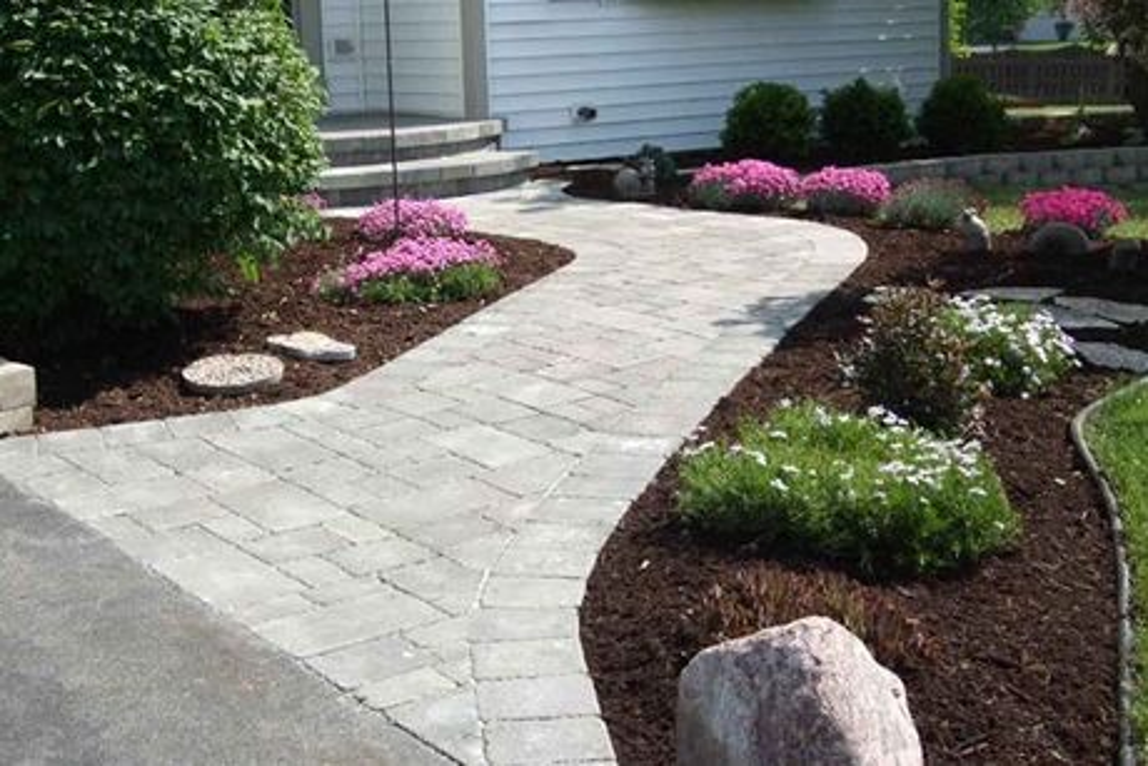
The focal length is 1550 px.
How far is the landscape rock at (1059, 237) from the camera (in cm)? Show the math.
Edge pixels: (1028, 241), (1092, 243)
Physical size ≈ 38.6 cm
Size in pixels = √((1092 − 1028)² + (243 − 241)²) = 64 px
Depth = focal length × physical size ÷ size in pixels = 1550 × 38.6 ÷ 64 = 934.8 cm
